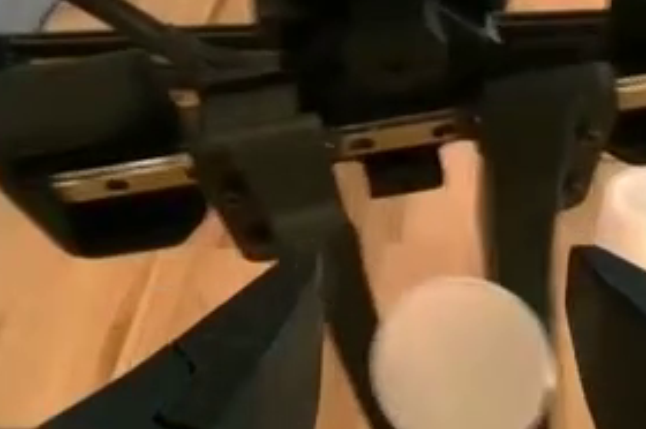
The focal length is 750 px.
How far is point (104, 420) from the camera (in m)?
0.06
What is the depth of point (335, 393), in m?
0.48
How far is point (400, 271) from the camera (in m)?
0.54
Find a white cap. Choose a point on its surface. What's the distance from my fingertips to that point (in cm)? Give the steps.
Where the fingertips would meet: at (458, 277), depth ≈ 10.9 cm
White cap: at (460, 347), depth ≈ 10.6 cm
Ahead = object depth - fingertip depth = 10.6 - 10.9 = -0.3 cm
Right of the fingertips ≈ 0.0 cm
Down from the fingertips ≈ 0.9 cm
Straight-line distance = √(ahead² + right² + down²) = √((-0.3)² + 0.0² + 0.9²) = 0.9 cm
